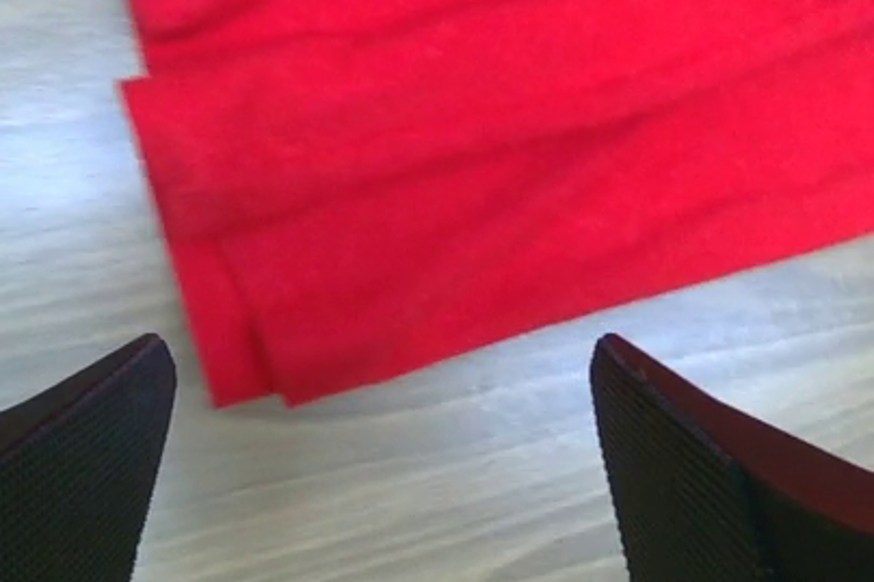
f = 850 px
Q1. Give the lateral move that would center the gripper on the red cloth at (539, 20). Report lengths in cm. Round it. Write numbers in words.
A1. Four centimetres right

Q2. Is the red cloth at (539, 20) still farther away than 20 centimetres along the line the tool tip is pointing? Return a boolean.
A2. False

